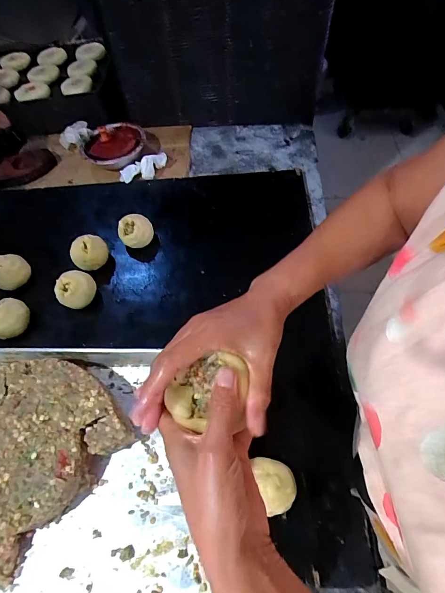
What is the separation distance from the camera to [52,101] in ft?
3.329

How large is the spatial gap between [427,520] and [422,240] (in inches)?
7.64

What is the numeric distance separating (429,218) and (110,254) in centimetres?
66.2

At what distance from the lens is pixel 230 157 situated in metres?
0.960

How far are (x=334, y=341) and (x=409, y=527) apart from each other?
1.453 feet

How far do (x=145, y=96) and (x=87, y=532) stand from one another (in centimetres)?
105.5

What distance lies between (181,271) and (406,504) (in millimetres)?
587

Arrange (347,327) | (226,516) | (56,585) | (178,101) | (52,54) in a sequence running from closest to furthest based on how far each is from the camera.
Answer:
(226,516) < (56,585) < (347,327) < (178,101) < (52,54)

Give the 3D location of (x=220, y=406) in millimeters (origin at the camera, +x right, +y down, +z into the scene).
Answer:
(-2, 81, 248)

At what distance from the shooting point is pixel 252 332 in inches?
11.08

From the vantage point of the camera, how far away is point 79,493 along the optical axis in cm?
53.0

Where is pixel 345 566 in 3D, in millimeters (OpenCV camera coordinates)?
(168, 368, 465)

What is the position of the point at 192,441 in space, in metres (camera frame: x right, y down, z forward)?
(-0.022, 0.107, 0.251)

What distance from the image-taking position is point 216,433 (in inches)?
9.30

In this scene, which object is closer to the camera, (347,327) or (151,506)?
(151,506)

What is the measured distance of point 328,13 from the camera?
0.920 metres

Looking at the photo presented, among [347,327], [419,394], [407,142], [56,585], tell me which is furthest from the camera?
[407,142]

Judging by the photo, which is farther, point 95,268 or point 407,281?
point 95,268

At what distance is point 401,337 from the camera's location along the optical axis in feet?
0.841

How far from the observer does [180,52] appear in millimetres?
861

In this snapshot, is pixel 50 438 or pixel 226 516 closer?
pixel 226 516

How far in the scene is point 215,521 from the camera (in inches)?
8.33

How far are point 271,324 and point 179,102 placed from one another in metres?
0.946
